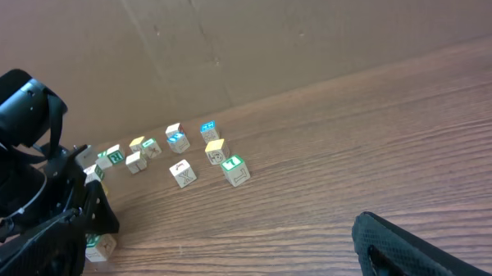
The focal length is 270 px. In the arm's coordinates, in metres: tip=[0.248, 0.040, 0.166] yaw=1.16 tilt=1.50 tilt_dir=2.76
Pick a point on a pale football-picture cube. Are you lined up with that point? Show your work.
Pale football-picture cube: at (181, 169)
Where the gripper would land if lowered vertically: below the picture
Offset right in the picture ≈ -0.142 m
Offset up in the picture ≈ 0.278 m
Picture right, in the arm's axes = (cos(yaw), sin(yaw)) = (cos(1.16), sin(1.16)) = (0.399, 0.917)
Picture up, in the arm's axes = (-sin(yaw), cos(yaw)) = (-0.917, 0.399)
Move = offset right × picture right + offset up × picture up = -0.142 × (0.399, 0.917) + 0.278 × (-0.917, 0.399) = (-0.312, -0.019) m
Goal = tip + move = (0.248, 0.040) + (-0.312, -0.019) = (-0.064, 0.021) m
Distance to move = √((-0.312)² + (-0.019)²) = 0.313 m
Lined up (within 0.02 m)? 0.313 ≥ 0.02, so no
